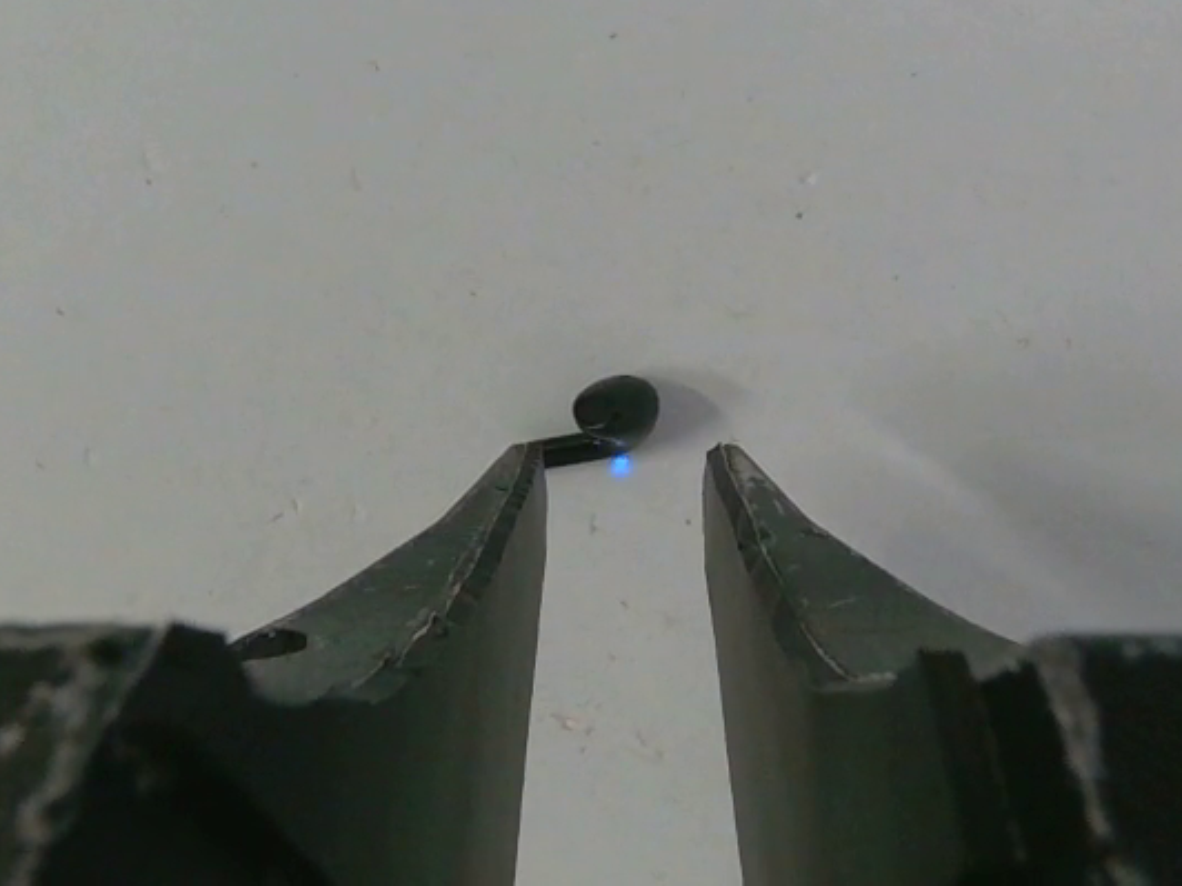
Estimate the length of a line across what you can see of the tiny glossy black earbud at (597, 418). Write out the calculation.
Physical size ≈ 1.5 cm
Opposite edges: (587, 386), (610, 456)
Apparent size = √((610 − 587)² + (456 − 386)²) = 74 px
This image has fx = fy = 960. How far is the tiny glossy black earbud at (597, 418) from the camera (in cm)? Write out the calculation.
Distance from the camera = focal length × physical size / apparent size = 960 × 1.5 / 74 = 19.5 cm
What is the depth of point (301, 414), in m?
0.203
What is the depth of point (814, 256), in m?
0.193
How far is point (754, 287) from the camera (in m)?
0.194
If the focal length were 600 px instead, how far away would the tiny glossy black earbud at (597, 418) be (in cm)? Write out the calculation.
Distance from the camera = focal length × physical size / apparent size = 600 × 1.5 / 74 = 12.2 cm
